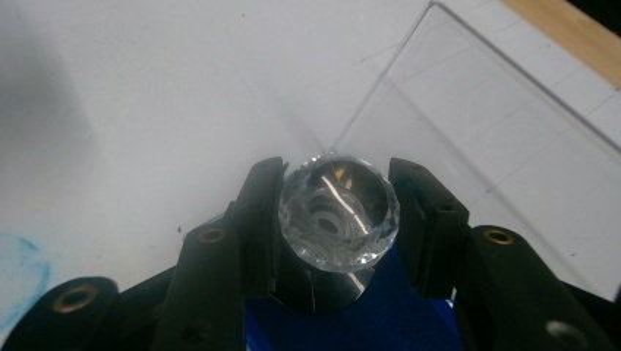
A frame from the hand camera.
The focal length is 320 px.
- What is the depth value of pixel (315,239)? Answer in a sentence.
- The camera is separated from pixel (315,239) by 8.7 cm.
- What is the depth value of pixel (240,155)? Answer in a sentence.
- The camera is separated from pixel (240,155) by 18.2 cm.
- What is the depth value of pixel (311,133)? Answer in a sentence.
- The camera is separated from pixel (311,133) by 19.3 cm.
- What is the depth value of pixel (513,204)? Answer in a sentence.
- The camera is separated from pixel (513,204) by 18.4 cm.
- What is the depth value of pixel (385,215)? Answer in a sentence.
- The camera is separated from pixel (385,215) by 8.9 cm.
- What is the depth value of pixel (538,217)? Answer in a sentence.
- The camera is separated from pixel (538,217) by 18.1 cm.
